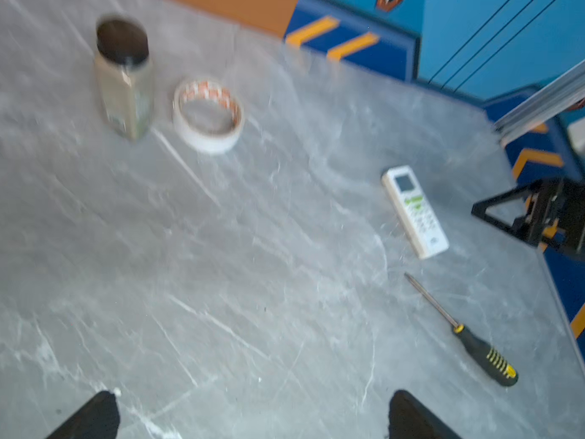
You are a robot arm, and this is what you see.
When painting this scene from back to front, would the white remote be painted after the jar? no
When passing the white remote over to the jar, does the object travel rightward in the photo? no
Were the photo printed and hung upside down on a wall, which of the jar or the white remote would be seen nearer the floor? the jar
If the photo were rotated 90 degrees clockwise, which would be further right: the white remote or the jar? the jar
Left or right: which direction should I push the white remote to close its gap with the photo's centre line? left
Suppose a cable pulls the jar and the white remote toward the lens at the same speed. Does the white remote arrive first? no
